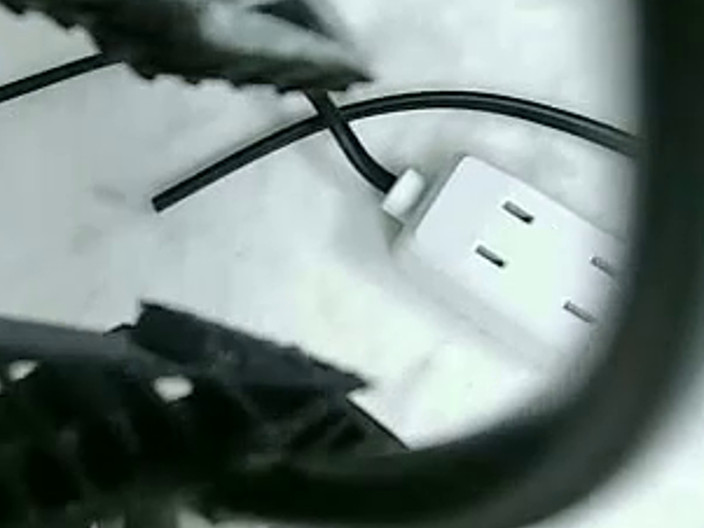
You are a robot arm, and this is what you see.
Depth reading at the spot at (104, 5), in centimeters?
8.0
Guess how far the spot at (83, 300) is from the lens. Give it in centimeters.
23.7
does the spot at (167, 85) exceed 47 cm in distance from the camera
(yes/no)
No
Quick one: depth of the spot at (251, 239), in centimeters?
24.9
